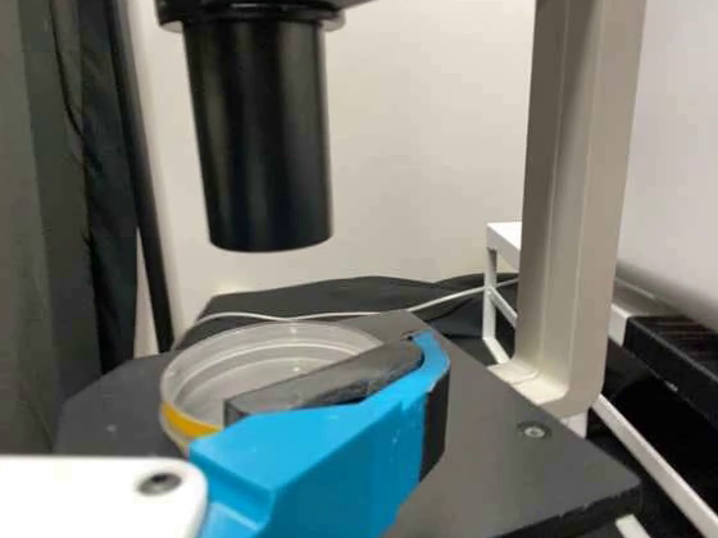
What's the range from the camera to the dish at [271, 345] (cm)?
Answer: The camera is 26.1 cm from the dish at [271, 345].
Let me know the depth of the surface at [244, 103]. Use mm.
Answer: I'd estimate 173 mm.
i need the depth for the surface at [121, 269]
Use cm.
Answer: Depth: 89.8 cm.
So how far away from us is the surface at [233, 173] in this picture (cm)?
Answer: 18.1 cm from the camera.
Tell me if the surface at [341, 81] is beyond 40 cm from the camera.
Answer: yes
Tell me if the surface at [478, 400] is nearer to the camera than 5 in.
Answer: no
